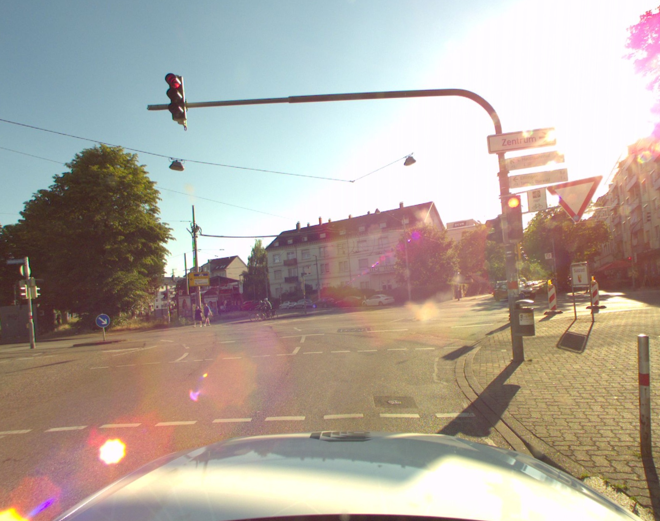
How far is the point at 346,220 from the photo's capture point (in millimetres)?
80156

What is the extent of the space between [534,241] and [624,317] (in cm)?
3250

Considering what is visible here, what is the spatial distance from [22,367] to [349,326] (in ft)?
35.6

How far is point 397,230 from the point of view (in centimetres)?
6717

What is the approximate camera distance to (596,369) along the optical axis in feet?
18.2

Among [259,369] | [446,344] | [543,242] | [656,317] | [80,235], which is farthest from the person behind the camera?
[543,242]

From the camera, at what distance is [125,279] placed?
30.7 metres

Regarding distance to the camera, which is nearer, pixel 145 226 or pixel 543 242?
pixel 145 226

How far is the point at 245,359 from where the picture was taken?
29.2 ft

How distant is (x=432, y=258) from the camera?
4752 cm

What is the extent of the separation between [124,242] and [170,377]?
26886 millimetres

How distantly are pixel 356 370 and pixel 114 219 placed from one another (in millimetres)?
28506

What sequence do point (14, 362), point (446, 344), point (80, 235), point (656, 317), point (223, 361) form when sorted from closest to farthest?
1. point (223, 361)
2. point (446, 344)
3. point (656, 317)
4. point (14, 362)
5. point (80, 235)

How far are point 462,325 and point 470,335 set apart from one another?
8.88 ft

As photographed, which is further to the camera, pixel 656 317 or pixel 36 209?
pixel 36 209

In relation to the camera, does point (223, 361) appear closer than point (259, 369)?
No

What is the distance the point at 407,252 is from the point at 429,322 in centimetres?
3444

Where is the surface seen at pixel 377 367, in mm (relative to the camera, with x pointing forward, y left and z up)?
(7115, -948, -2109)

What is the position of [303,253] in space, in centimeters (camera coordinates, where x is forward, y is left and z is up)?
(7831, 554, 129)

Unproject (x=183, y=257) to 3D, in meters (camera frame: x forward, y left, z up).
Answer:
(45.62, 17.91, 0.27)

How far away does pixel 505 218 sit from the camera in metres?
6.95

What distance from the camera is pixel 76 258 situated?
2992 centimetres

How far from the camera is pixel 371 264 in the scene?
229ft
